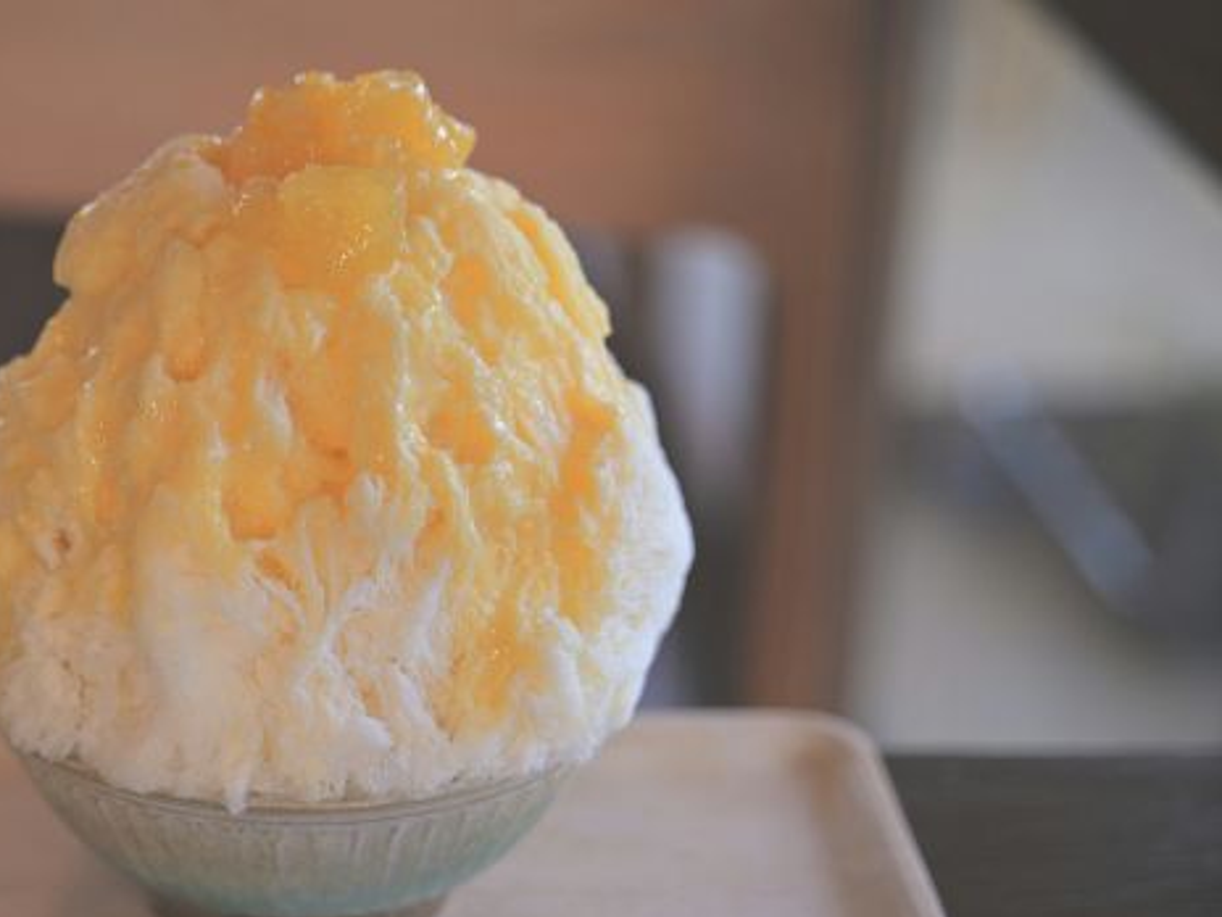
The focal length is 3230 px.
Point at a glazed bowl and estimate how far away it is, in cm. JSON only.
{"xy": [293, 855], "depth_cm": 63.7}
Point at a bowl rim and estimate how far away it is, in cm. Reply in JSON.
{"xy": [304, 810], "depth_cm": 62.4}
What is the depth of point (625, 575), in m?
0.64
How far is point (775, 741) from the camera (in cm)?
75.7
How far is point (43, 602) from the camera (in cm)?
63.0
